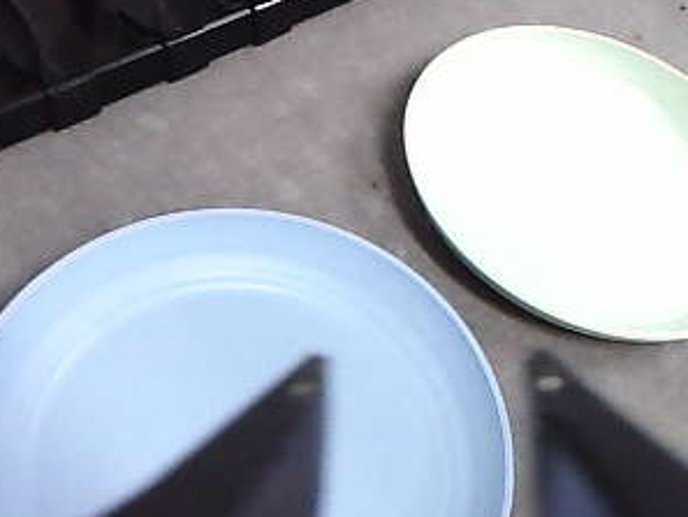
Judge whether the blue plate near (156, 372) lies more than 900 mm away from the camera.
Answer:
no
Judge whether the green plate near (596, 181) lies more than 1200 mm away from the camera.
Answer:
no
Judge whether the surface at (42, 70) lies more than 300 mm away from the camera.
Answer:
yes
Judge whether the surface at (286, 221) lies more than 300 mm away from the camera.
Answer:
yes
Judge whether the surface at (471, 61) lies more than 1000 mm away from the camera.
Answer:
no
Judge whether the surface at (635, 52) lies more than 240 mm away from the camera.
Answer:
yes
